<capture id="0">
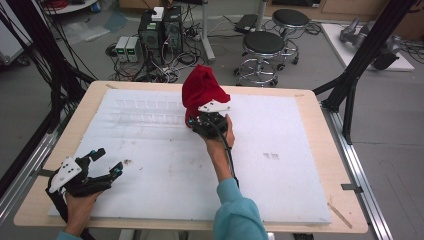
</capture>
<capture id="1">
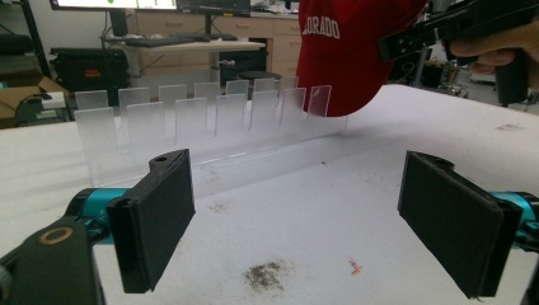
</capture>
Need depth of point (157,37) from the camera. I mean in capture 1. 1565 mm
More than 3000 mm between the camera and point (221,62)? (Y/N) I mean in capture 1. N
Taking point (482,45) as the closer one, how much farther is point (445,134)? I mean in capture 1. 147 mm
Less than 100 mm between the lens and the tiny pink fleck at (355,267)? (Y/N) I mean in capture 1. N
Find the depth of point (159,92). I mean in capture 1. 271 mm
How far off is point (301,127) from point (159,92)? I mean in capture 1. 162 mm
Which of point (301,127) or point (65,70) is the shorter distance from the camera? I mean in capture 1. point (301,127)
